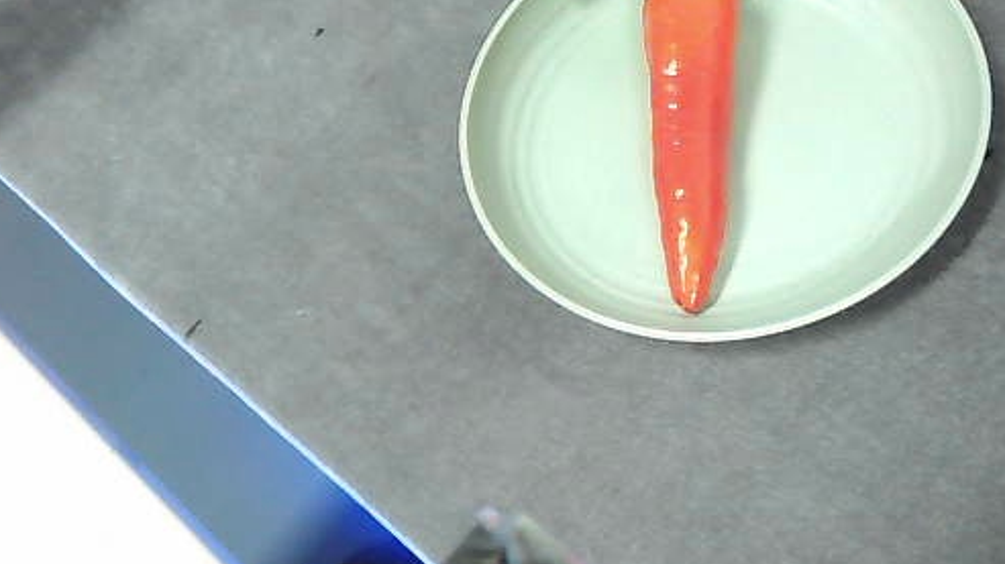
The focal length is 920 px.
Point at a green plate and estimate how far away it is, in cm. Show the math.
Pixel: (857, 125)
Opposite edges: (475, 212), (983, 49)
Size in the image = sqrt((983 - 475)**2 + (212 - 49)**2) = 534 px
Actual size ~ 19.7 cm
Depth = focal length * actual size / size in the image = 920 * 19.7 / 534 = 33.9 cm
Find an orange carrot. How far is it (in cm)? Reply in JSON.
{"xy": [694, 104], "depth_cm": 35.0}
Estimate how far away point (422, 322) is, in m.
0.380
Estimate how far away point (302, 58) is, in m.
0.443
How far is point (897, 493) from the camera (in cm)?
31.7
